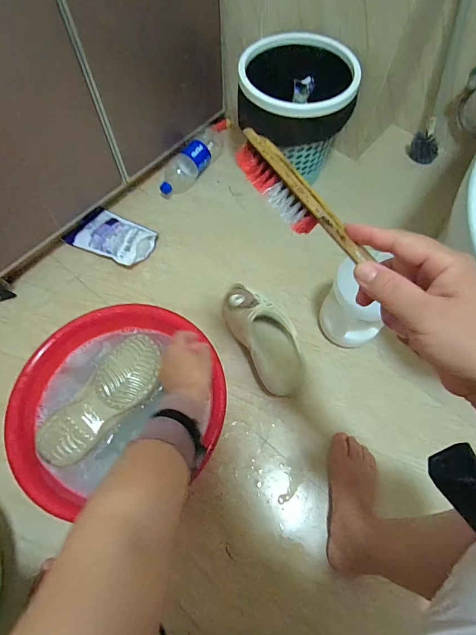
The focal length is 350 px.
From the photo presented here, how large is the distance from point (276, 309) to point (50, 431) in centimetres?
51.7

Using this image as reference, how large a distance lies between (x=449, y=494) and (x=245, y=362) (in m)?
0.555

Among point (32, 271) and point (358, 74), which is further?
point (32, 271)

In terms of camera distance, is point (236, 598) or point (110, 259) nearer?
point (236, 598)

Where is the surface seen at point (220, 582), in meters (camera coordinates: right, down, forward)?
(-0.029, 0.459, 0.621)

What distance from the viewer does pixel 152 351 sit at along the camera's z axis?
677mm

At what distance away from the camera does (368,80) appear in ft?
2.706

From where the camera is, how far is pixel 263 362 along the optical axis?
0.687 metres

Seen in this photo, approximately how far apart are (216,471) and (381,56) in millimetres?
957

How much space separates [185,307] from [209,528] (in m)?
0.452

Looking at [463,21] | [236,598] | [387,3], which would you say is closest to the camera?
[236,598]

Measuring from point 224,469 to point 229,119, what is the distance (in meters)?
0.929

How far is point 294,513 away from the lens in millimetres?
666

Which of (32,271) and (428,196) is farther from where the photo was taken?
(428,196)

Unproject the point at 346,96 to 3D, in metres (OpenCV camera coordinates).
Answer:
(0.232, -0.470, 0.735)

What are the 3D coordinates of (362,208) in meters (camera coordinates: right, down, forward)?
(0.391, -0.340, 1.081)

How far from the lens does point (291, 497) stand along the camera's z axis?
676mm

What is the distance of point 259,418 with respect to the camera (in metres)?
0.734

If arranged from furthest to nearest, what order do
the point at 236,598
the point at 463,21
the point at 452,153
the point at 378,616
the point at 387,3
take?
the point at 452,153, the point at 463,21, the point at 387,3, the point at 236,598, the point at 378,616

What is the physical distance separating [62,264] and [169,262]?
263 millimetres

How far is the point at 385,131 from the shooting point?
981 mm

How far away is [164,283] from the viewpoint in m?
0.857

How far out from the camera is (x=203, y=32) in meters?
0.847
